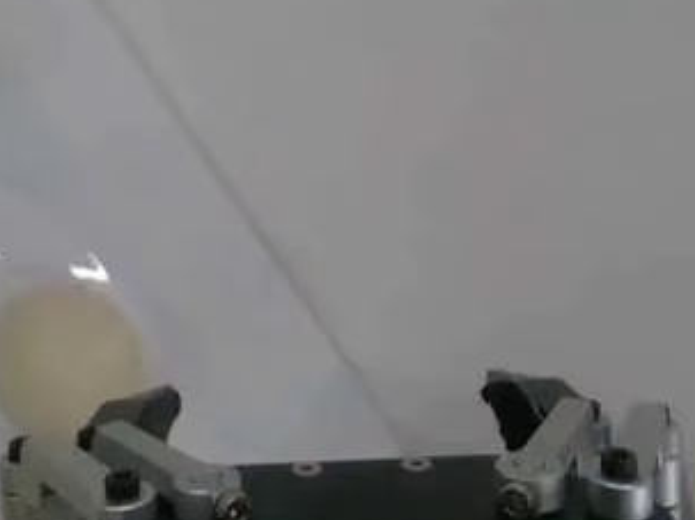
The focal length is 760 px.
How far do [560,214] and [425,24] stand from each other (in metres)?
0.176

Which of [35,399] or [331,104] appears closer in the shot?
[35,399]

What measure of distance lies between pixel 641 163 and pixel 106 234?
37.8 centimetres

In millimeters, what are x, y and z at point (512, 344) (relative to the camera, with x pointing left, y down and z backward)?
(-132, 68, -628)

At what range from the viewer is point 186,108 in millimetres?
648

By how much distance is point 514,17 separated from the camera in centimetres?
54.3

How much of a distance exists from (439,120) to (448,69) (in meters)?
0.039

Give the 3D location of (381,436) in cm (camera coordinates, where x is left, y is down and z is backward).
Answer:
(-2.9, 15.4, -67.4)

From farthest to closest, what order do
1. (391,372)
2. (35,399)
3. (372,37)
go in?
(391,372) > (372,37) > (35,399)

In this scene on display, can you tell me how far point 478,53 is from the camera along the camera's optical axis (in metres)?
0.560

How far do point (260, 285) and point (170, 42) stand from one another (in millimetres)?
221

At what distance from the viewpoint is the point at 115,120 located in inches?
22.31

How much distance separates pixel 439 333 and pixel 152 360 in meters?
0.263

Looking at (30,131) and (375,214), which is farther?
(375,214)

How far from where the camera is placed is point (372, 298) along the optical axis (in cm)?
65.4

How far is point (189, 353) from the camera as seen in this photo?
509 mm

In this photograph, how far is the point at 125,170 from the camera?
1.794 ft

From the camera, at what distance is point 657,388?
0.604 m

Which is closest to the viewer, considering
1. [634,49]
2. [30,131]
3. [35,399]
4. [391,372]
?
[35,399]

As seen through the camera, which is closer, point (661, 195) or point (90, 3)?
point (661, 195)

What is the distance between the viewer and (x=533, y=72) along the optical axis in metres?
0.553

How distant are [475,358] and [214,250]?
0.768 ft

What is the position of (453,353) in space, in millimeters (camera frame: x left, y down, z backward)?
(-87, 78, -646)
